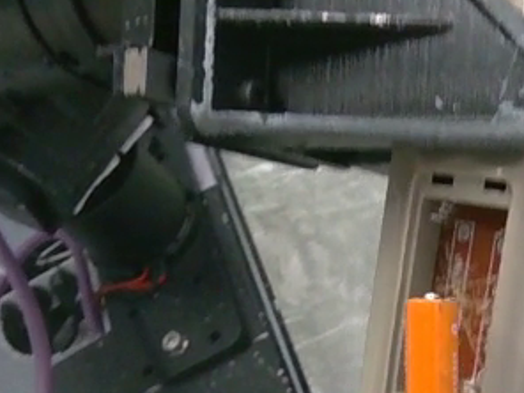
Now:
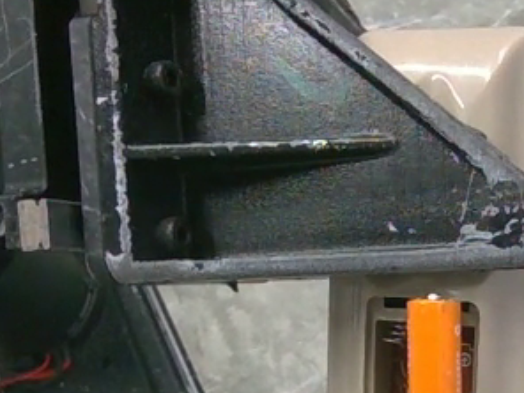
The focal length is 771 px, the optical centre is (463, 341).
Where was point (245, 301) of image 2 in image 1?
[324, 237]
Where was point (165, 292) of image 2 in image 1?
[251, 220]
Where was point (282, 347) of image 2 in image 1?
[355, 280]
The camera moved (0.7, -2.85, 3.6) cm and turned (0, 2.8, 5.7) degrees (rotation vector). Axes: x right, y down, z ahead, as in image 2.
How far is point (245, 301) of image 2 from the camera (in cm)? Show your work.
Match in image 1: (324, 237)
Lens distortion: small
With the camera's turn undone = (324, 237) rotated by (0, -2.8, -5.7) degrees = (275, 252)
Shift in y = 252 - 301 = -49 px
Pixels from centre = 252 - 341 = -89 px
Depth = (focal length * move down - pixels from centre * move ahead) / shift = (771 * (-2.85) - (-89) * 3.6) / (-49) = (-2197.35 - (-320.4)) / (-49) = -1876.95 / (-49) = 38.3 cm
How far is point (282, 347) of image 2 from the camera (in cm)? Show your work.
Match in image 1: (355, 280)
Lens distortion: small
With the camera's turn undone = (355, 280) rotated by (0, -2.8, -5.7) degrees = (311, 292)
Shift in y = 292 - 347 = -55 px
Pixels from centre = 292 - 341 = -49 px
Depth = (focal length * move down - pixels from centre * move ahead) / shift = (771 * (-2.85) - (-49) * 3.6) / (-55) = (-2197.35 - (-176.4)) / (-55) = -2020.95 / (-55) = 36.7 cm
